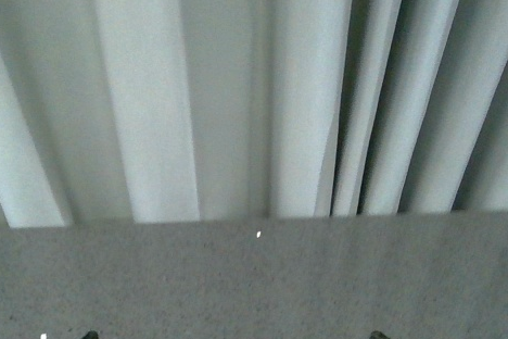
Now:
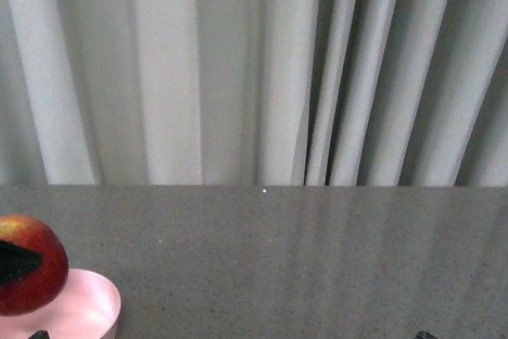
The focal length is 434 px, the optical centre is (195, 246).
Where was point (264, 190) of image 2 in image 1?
[280, 227]
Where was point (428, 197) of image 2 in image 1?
[491, 226]
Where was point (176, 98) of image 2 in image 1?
[160, 117]
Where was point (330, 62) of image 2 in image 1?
[368, 62]
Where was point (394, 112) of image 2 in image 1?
[452, 122]
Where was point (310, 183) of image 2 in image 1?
[339, 213]
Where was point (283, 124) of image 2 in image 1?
[304, 145]
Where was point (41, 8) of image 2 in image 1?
out of view
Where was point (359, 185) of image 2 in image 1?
[400, 210]
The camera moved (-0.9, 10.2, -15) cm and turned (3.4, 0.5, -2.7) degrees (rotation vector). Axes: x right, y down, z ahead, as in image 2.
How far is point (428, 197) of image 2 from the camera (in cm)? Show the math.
In image 1: (491, 226)
Lens distortion: small
With the camera's turn undone = (491, 226) rotated by (-3.4, -0.5, 2.7) degrees = (485, 266)
Shift in y = 266 - 197 = 69 px
Pixels from centre = 266 - 246 = 20 px
Depth = (focal length · move down - pixels from centre · move ahead) / shift = (434 · 10.2 - 20 · (-15)) / 69 = (4426.8 - (-300)) / 69 = 4726.8 / 69 = 68.5 cm
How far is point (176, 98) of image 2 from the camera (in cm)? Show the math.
In image 1: (160, 117)
Lens distortion: small
With the camera's turn undone = (160, 117) rotated by (-3.4, -0.5, 2.7) degrees = (162, 143)
Shift in y = 143 - 98 = 45 px
Pixels from centre = 143 - 246 = -103 px
Depth = (focal length · move down - pixels from centre · move ahead) / shift = (434 · 10.2 - (-103) · (-15)) / 45 = (4426.8 - 1545) / 45 = 2881.8 / 45 = 64.0 cm
